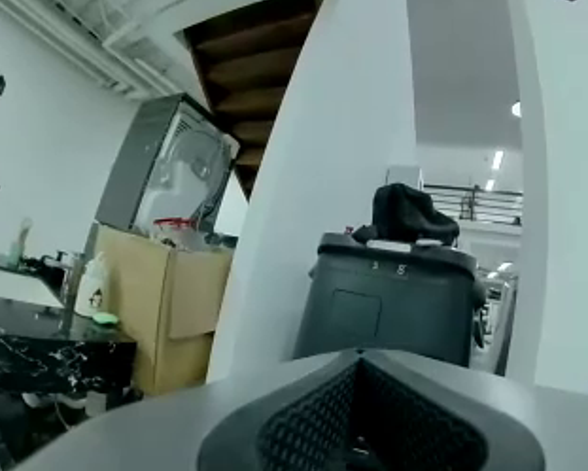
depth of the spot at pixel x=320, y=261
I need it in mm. 973 mm
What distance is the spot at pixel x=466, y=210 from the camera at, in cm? 504.7 cm
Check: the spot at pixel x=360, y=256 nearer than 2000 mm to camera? yes
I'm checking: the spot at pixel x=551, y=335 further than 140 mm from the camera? yes
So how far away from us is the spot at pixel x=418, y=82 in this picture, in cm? 442.9 cm
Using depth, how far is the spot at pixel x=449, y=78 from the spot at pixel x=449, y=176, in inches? 85.0 in
